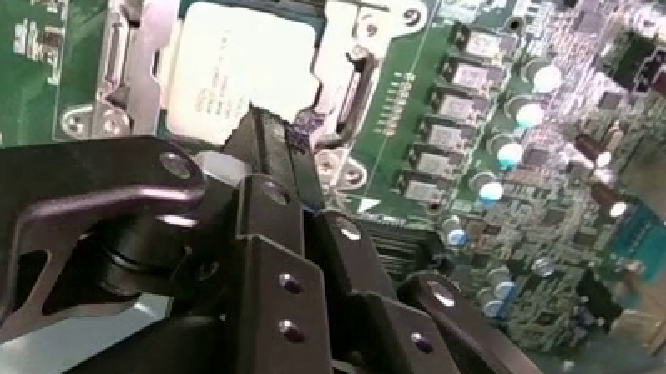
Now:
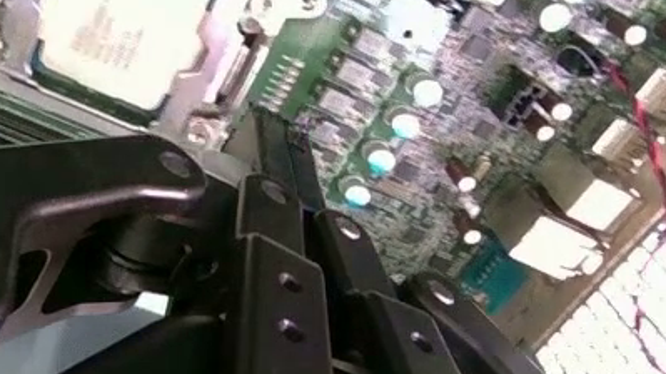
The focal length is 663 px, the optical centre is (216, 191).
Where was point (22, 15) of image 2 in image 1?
[143, 91]
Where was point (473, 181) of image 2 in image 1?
[608, 154]
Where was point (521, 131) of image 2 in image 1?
[651, 94]
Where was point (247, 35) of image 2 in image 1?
[356, 62]
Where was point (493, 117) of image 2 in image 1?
[617, 87]
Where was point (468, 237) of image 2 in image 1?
[614, 210]
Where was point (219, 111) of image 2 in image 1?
[341, 138]
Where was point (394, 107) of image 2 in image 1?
[513, 98]
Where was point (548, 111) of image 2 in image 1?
out of view
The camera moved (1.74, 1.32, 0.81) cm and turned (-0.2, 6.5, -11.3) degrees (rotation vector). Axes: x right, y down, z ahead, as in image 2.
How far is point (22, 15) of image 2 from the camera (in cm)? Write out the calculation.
Match in image 1: (143, 91)
Lens distortion: small
With the camera's turn undone = (143, 91) rotated by (0.2, -6.5, 11.3) degrees = (88, 67)
Disparity in x = 88 − 22 = 66 px
Pixels from centre = 88 − 216 = -128 px
Depth = (focal length × move right − pixels from centre × move ahead) / disparity = (663 × 1.74 − (-128) × 0.81) / 66 = (1153.62 − (-103.68)) / 66 = 1257.3 / 66 = 19.1 cm
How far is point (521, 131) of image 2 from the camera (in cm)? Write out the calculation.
Match in image 1: (651, 94)
Lens distortion: small
With the camera's turn undone = (651, 94) rotated by (0.2, -6.5, 11.3) degrees = (561, 172)
Disparity in y = 172 − 131 = 41 px
Pixels from centre = 172 − 191 = -19 px
Depth = (focal length × move down − pixels from centre × move ahead) / disparity = (663 × 1.32 − (-19) × 0.81) / 41 = (875.16 − (-15.39)) / 41 = 890.55 / 41 = 21.7 cm
